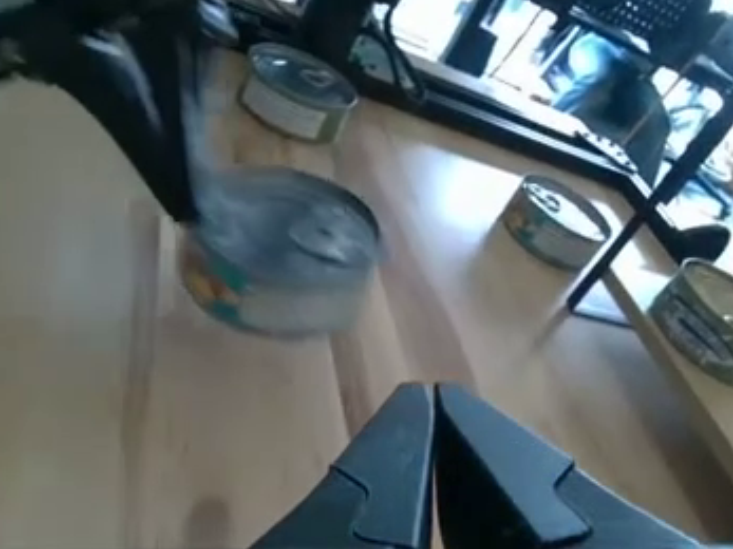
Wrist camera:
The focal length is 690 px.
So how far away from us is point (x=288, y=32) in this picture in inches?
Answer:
Close to 24.1 in.
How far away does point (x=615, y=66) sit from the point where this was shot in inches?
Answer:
The depth is 122.8 in.
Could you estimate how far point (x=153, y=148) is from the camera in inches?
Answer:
Roughly 10.3 in.
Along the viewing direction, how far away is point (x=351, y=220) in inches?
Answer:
11.9 in or so.
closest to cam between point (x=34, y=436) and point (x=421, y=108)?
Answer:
The nearer one is point (x=34, y=436).
